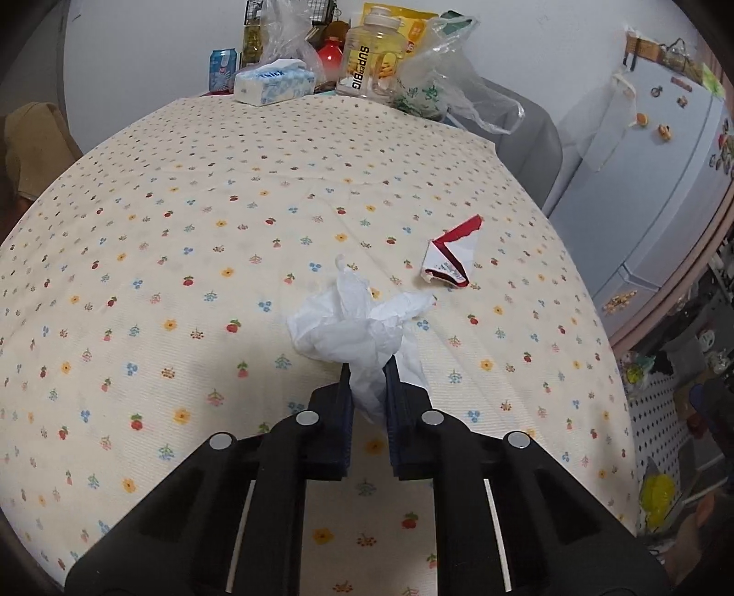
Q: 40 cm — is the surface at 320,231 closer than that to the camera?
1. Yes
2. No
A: 1. Yes
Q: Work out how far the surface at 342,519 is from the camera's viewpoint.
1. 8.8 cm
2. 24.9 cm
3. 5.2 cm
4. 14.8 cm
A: 1. 8.8 cm
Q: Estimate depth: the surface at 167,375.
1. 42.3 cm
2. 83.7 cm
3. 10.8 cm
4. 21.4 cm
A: 3. 10.8 cm
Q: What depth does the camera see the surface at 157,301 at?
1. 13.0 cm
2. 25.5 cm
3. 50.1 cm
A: 1. 13.0 cm
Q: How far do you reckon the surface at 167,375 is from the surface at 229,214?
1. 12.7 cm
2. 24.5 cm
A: 1. 12.7 cm
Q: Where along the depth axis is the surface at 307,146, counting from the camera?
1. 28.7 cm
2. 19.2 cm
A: 1. 28.7 cm
